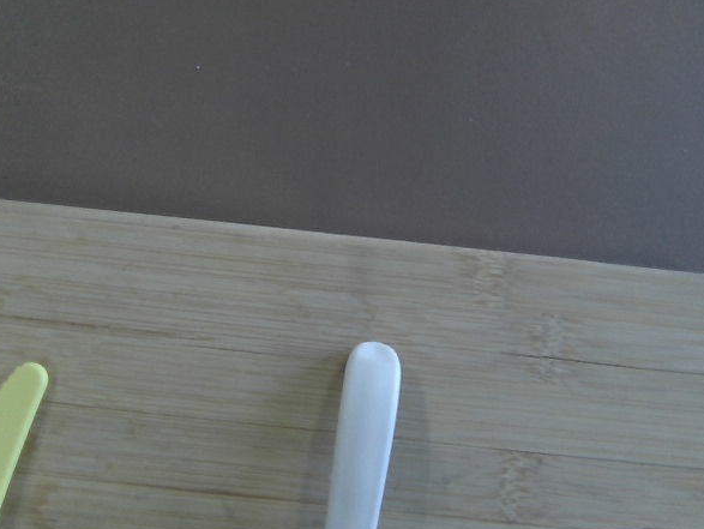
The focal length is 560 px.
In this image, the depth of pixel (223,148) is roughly twenty centimetres.
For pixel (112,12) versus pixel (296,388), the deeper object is pixel (112,12).
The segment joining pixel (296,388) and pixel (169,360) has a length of four centimetres.
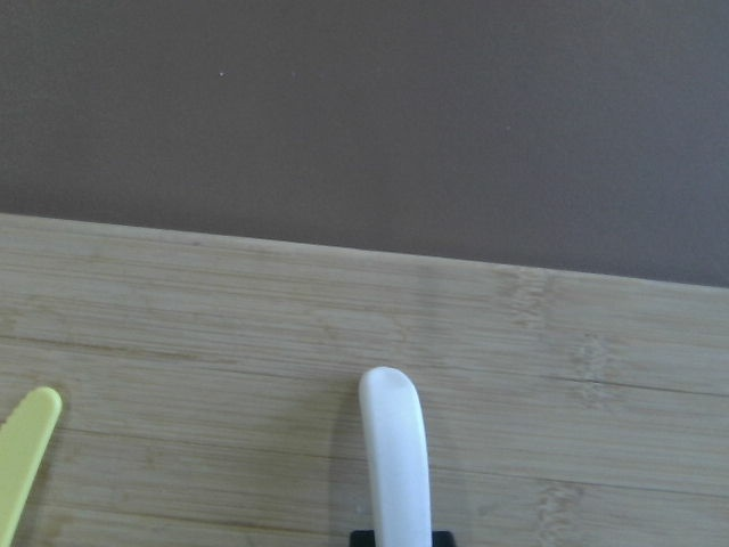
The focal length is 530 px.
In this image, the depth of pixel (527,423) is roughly sixteen centimetres.
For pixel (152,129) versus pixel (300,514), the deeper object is pixel (152,129).
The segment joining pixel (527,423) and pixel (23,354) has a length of sixteen centimetres.
